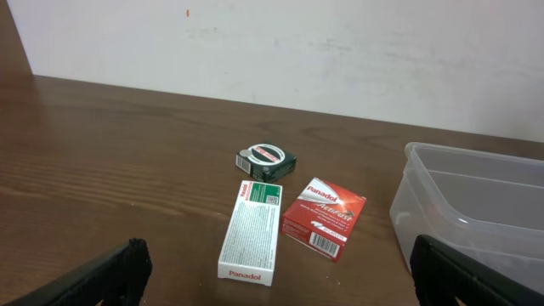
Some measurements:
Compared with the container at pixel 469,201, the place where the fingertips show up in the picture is lower.
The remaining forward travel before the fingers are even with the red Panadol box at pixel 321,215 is 17.0 centimetres.
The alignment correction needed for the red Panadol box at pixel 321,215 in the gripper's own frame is 5.2 centimetres right and 12.0 centimetres down.
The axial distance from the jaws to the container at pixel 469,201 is 22.0 centimetres.
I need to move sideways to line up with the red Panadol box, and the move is 5.2 centimetres right.
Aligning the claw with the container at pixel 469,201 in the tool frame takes 25.2 centimetres right and 13.8 centimetres down.
